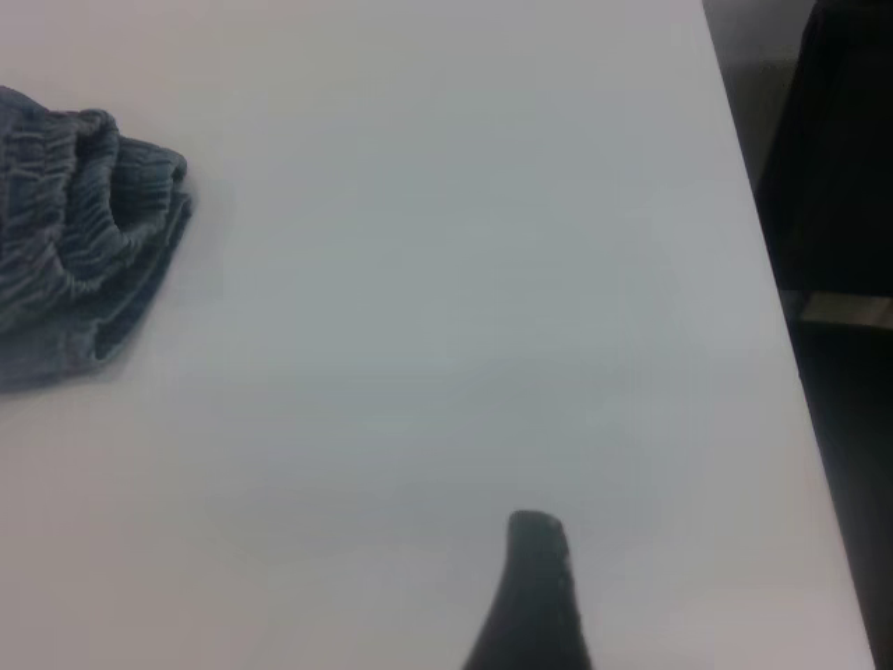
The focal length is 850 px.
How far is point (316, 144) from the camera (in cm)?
55.6
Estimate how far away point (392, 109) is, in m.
0.57
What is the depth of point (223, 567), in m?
0.41
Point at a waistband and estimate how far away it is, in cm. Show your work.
Location: (69, 210)
Opposite edges: (96, 109), (96, 370)
Size in pixels = 370 - 109 = 261 px
Physical size ≈ 14.5 cm
Depth = focal length * physical size / size in pixels = 850 * 14.5 / 261 = 47.2 cm
